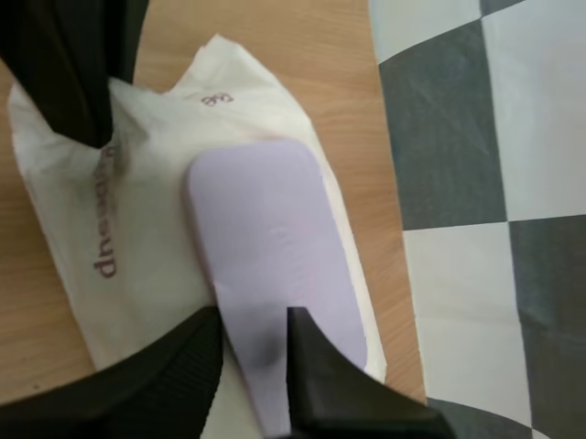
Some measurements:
Input: How far from the camera would you say the spot at (231, 240) is?
Output: 11.9cm.
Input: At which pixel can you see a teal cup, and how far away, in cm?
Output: I'd need a view that shows the teal cup, and this one doesn't.
Input: Quick one: depth of the lid at (266, 248)?
Output: 12.7cm.
Input: Let me know the depth of the spot at (253, 410).
Output: 12.2cm.
